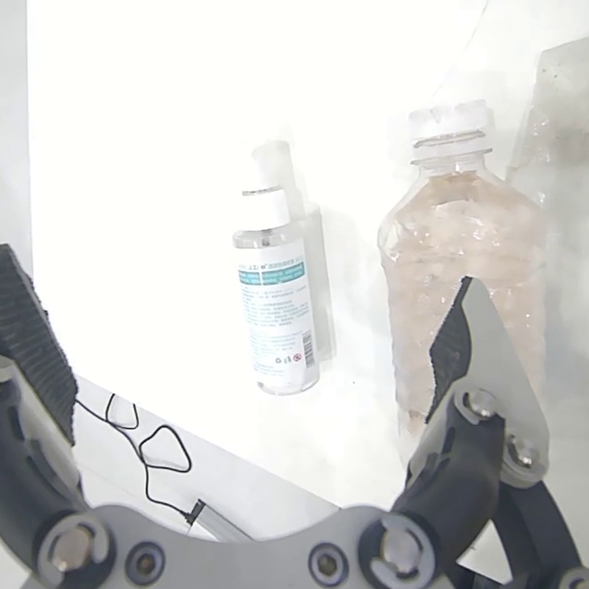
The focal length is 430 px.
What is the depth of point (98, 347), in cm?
35.3
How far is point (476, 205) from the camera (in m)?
0.173
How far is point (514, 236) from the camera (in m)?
0.172
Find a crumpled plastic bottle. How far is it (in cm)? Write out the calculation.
Pixel: (464, 230)
Opposite edges: (384, 275), (543, 256)
Size in pixels = sqrt((543 - 384)^2 + (275 - 256)^2) = 160 px
Actual size: about 6.4 cm
Distance from the camera = focal length * actual size / size in pixels = 430 * 6.4 / 160 = 17.2 cm
